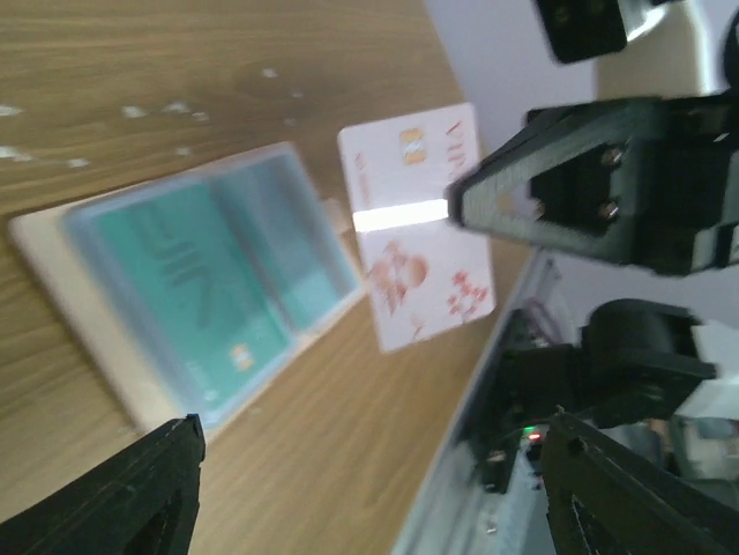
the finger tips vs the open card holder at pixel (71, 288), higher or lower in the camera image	Lower
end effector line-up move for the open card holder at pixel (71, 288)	Left 0.106 metres and up 0.001 metres
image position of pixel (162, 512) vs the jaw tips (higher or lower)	Lower
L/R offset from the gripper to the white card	Right 0.018 metres
